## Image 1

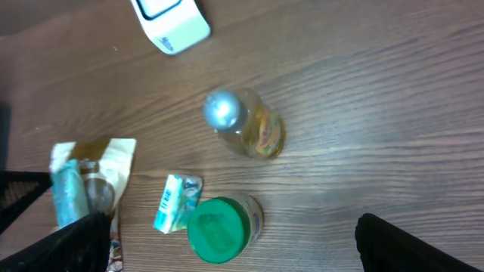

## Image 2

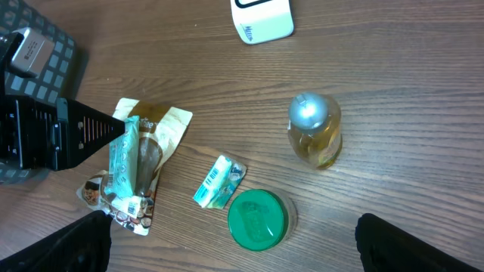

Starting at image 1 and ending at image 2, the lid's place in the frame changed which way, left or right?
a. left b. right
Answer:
b
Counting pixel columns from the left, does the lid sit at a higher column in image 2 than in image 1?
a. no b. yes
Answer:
b
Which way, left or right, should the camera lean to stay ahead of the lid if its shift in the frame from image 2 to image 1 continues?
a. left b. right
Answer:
a
